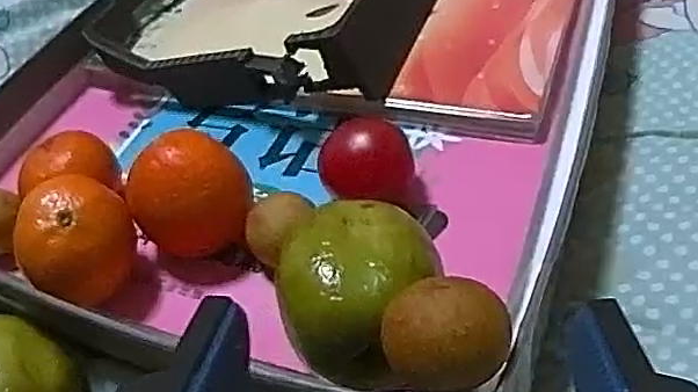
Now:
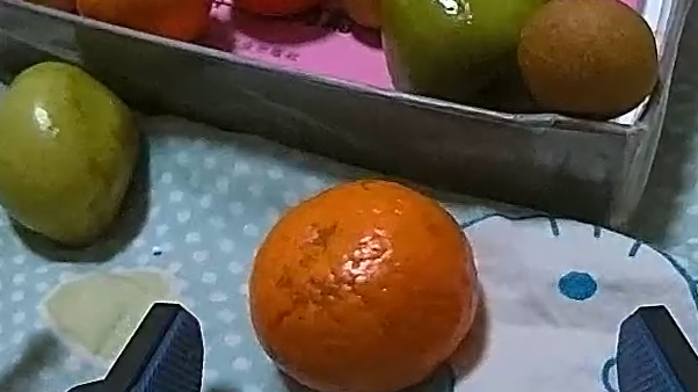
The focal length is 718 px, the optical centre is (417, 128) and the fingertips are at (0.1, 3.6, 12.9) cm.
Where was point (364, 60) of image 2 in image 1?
[270, 308]
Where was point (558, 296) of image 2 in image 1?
out of view
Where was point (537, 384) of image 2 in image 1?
out of view
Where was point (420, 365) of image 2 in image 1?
out of view
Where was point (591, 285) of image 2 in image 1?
out of view
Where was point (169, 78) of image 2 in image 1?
[99, 337]
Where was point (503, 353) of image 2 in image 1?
out of view
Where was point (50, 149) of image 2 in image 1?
out of view
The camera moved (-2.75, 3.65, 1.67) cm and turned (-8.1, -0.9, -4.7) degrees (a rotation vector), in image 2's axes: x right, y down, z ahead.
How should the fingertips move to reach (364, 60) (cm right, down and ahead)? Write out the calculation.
In image 1: (270, 308)
Lens distortion: small
With the camera's turn undone = (270, 308) rotated by (8.1, 0.9, 4.7) degrees = (275, 191)
Parallax in y = 191 - 60 = 131 px
Pixels from centre = 191 - 128 = 63 px
Depth = (focal length × move down - pixels from centre × move ahead) / parallax = (718 × 3.65 - 63 × 1.67) / 131 = (2620.7 - 105.21) / 131 = 2515.49 / 131 = 19.2 cm
Right of the camera = (x - centre x) × depth / focal length = (364 - 417) × 19.2 / 718 = -1.4 cm
Down from the camera = (y - centre y) × depth / focal length = (60 - 128) × 19.2 / 718 = -1.8 cm
Offset = (right, down, depth) - fingertips = (-1.4, -1.8, 19.2) - (0.1, 3.6, 12.9) = (-1.5, -5.4, 6.3) cm
Would the fingertips close on that exact spot? no
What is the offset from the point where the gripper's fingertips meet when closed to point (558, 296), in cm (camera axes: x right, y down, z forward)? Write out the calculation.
In image 1: out of view, so can't triangulate
Depth ≈ 12.9 cm
Right of the camera = (x - centre x) × depth / focal length = (558 - 417) × 12.9 / 718 = 2.5 cm
Down from the camera = (y - centre y) × depth / focal length = (296 - 128) × 12.9 / 718 = 3.0 cm
Offset = (right, down, depth) - fingertips = (2.5, 3.0, 12.9) - (0.1, 3.6, 12.9) = (2.4, -0.6, 0.0) cm
Would the fingertips close on that exact spot? maybe
